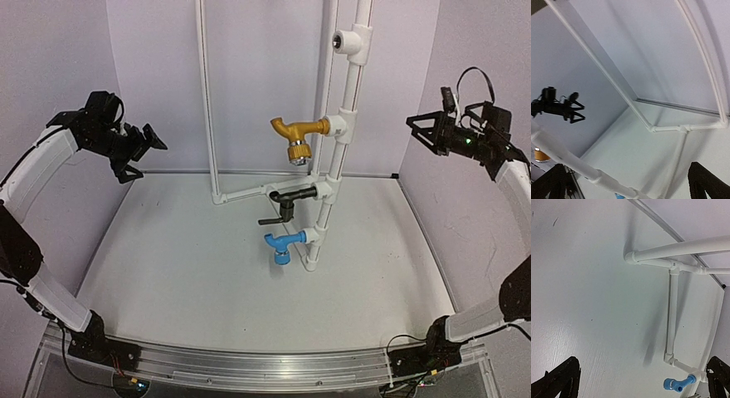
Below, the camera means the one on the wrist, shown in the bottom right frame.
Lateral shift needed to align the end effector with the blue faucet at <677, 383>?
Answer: 91 mm to the right.
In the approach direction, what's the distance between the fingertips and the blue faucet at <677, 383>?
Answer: 147 mm.
